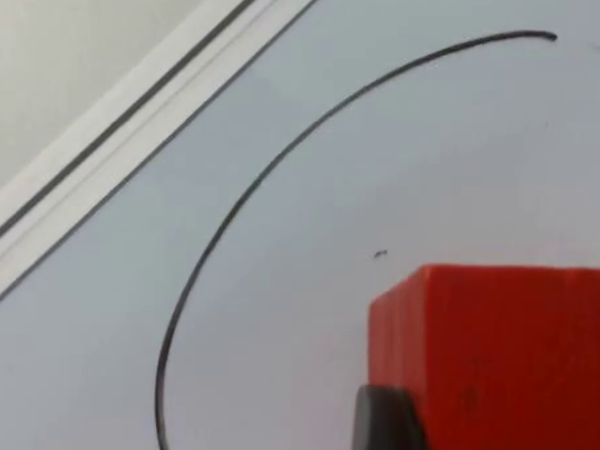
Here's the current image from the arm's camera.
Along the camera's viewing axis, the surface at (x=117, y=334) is 16.4 cm out.
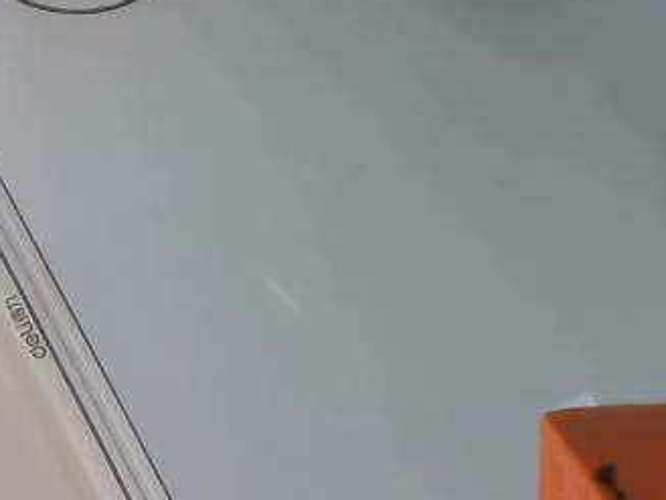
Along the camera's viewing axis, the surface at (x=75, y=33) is 41.8 cm out.
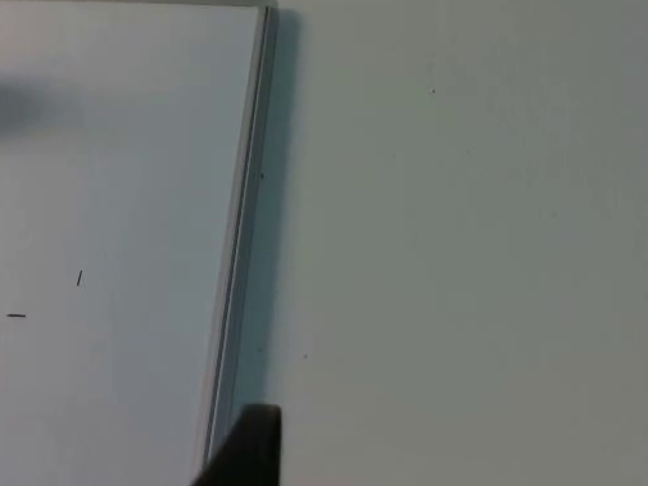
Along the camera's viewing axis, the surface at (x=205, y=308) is 45.9 cm out.
